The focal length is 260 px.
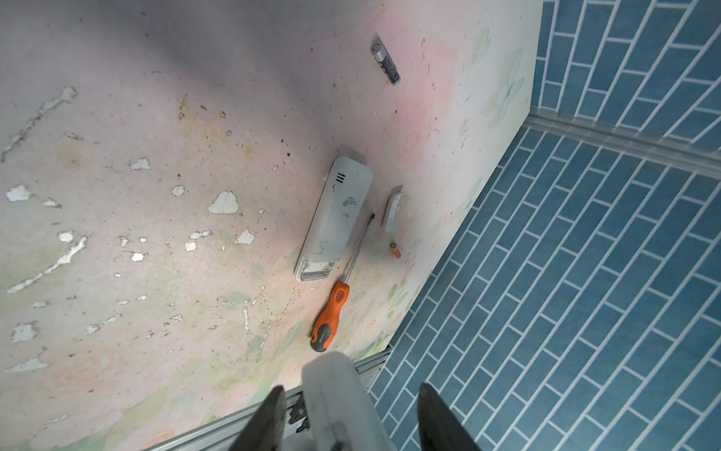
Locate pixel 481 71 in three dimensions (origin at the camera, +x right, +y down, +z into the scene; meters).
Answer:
(0.176, -0.209, 0.402)

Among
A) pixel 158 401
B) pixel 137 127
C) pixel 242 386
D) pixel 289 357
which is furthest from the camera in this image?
pixel 289 357

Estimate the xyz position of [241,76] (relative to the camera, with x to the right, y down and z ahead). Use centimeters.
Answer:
(-7.5, -8.6, 16.5)

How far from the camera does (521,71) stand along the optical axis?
1.704 feet

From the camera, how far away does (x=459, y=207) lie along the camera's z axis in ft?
2.074

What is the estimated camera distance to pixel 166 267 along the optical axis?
17.6cm

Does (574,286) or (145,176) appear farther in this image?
(574,286)

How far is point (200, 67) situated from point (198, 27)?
17mm

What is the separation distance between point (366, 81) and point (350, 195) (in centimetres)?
9.8

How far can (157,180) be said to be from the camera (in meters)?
0.152

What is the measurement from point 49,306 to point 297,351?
274 mm

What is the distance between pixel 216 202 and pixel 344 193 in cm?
11.9

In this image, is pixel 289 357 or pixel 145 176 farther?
pixel 289 357

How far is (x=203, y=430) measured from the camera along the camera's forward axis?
28.0 cm

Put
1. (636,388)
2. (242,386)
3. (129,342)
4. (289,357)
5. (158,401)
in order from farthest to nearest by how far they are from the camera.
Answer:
(636,388) → (289,357) → (242,386) → (158,401) → (129,342)

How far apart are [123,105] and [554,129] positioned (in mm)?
871

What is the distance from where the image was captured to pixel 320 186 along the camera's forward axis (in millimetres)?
255

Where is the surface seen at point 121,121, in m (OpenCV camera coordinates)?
(-0.123, -0.050, 0.131)

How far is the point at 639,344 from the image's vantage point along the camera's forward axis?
54.2 cm

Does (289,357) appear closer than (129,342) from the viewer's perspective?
No

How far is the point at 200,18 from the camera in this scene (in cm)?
14.1

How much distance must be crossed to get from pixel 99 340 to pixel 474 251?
0.771 m

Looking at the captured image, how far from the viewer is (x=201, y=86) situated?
15.2cm
